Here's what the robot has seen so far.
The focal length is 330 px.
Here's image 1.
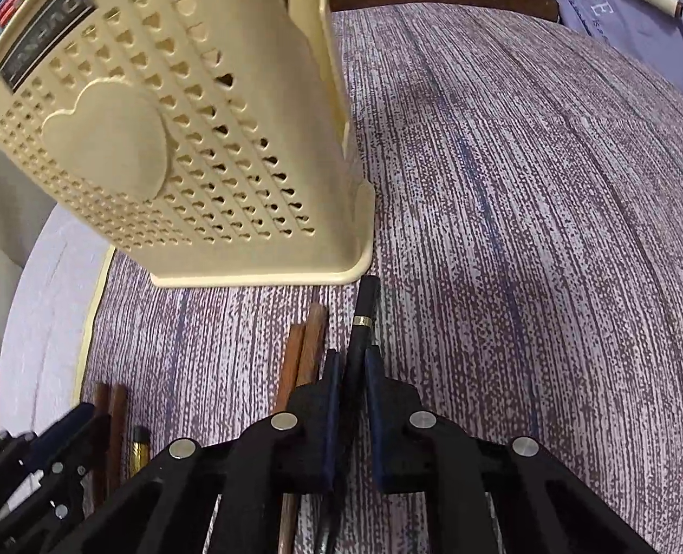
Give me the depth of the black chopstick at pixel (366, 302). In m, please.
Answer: 0.137 m
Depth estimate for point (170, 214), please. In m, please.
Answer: 0.115 m
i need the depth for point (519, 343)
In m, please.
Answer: 0.118 m
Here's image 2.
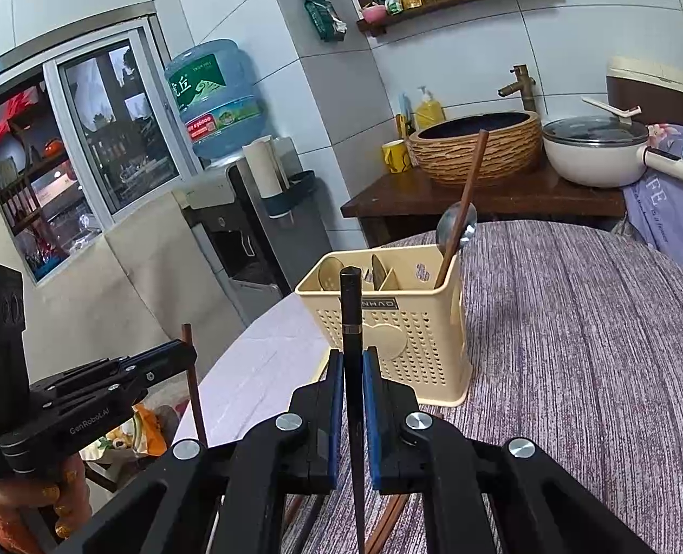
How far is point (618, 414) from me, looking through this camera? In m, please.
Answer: 0.212 m
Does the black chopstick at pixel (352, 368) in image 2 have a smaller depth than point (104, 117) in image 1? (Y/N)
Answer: N
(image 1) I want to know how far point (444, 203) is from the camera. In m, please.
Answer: 0.158 m
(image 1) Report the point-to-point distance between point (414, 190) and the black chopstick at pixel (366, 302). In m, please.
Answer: 0.069 m
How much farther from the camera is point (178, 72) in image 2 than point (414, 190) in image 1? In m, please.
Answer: 0.629 m
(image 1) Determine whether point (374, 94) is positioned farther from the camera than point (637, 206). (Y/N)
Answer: Y
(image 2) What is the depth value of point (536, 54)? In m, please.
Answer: 0.744 m
